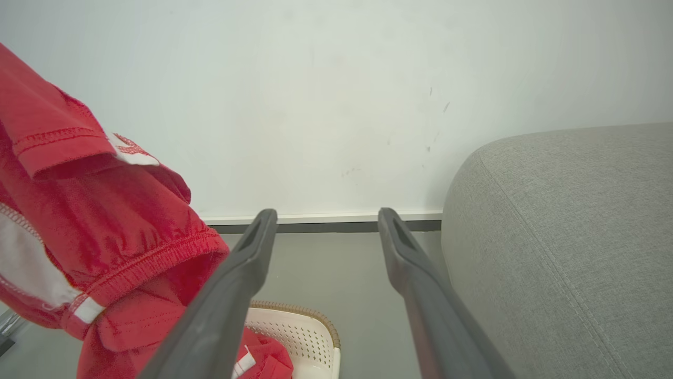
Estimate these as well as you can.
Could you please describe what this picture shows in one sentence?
A gripper's two dark fingers point toward a pale wall and grey floor, with red and white fabric on the left, a light-coloured basket holding red fabric below, and a grey upholstered piece of furniture on the right.
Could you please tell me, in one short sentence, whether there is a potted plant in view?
No, there is no potted plant in view.
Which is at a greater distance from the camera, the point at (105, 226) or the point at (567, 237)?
The point at (567, 237).
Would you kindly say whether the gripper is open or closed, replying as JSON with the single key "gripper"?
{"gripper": "open"}
